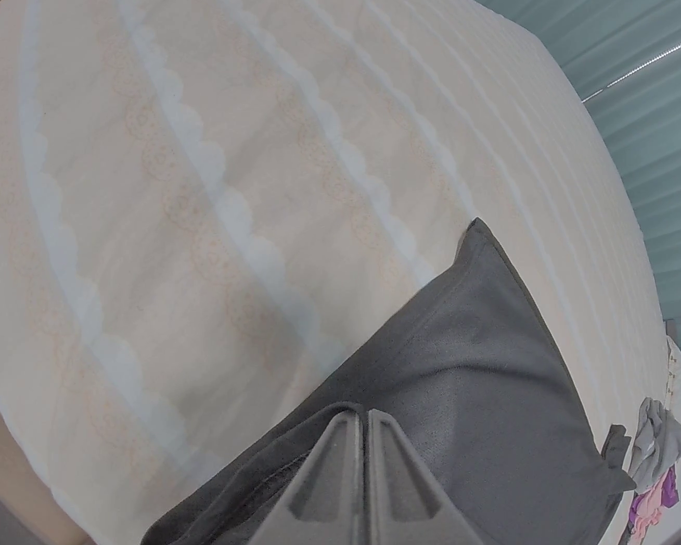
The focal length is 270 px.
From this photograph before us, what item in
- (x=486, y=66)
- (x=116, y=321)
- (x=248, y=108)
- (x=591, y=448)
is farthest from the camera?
(x=486, y=66)

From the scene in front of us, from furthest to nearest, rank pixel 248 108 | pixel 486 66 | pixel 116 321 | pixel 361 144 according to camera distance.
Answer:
pixel 486 66
pixel 361 144
pixel 248 108
pixel 116 321

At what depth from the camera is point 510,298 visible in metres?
0.179

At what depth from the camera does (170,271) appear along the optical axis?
107 mm

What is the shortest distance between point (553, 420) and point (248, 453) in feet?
0.825

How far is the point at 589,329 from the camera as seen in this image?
25.6 cm

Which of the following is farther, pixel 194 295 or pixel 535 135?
pixel 535 135

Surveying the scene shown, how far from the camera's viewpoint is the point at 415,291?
6.14 inches

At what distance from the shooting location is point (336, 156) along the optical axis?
0.502ft

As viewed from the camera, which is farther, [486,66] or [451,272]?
[486,66]

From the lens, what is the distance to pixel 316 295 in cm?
13.2

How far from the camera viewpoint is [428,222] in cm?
17.2

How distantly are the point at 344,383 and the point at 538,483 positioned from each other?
219 mm

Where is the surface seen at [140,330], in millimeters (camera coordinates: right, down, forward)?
(-83, 23, 98)

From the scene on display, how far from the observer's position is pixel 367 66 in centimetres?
18.5

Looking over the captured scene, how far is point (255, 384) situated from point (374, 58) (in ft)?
0.823

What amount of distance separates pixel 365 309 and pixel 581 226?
1.287 feet

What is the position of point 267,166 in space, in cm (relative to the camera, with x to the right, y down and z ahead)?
(-3.8, -5.5, 13.4)

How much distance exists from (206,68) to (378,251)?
5.90 inches

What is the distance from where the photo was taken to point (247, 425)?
106mm

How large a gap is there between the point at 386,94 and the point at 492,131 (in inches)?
5.52

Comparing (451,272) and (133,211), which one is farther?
(451,272)

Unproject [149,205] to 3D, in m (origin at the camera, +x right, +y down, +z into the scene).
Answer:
(-0.086, -0.030, 0.107)
